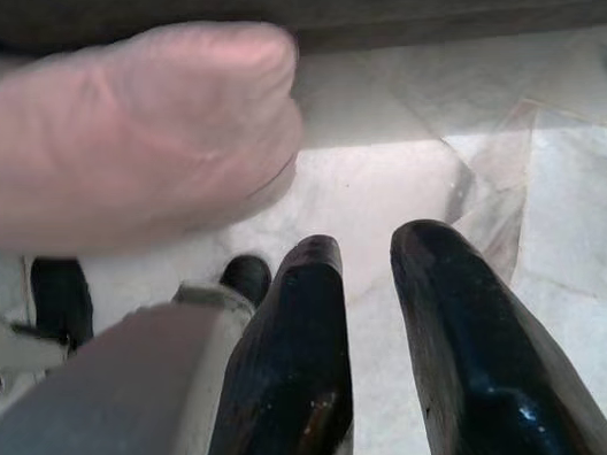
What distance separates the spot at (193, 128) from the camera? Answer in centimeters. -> 36.9 centimeters
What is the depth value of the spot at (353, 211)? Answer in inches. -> 25.8 inches
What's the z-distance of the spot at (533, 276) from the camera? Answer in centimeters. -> 67.6 centimeters
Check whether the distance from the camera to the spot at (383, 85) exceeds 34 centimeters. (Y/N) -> Y
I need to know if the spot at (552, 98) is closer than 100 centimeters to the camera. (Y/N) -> Y
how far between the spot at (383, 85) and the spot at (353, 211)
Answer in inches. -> 7.2 inches
